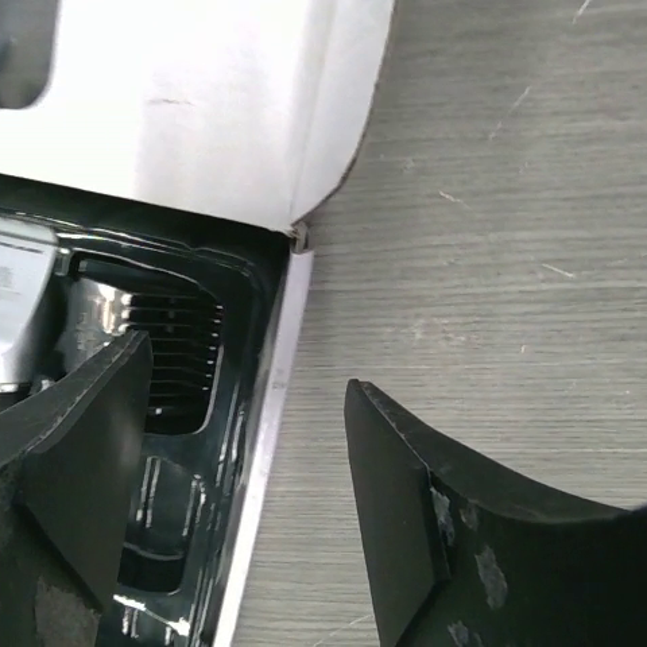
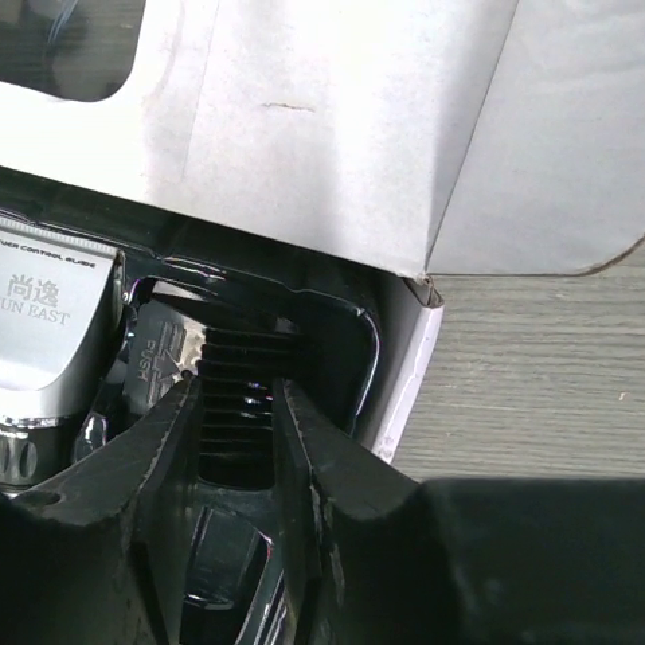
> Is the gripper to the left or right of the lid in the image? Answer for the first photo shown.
right
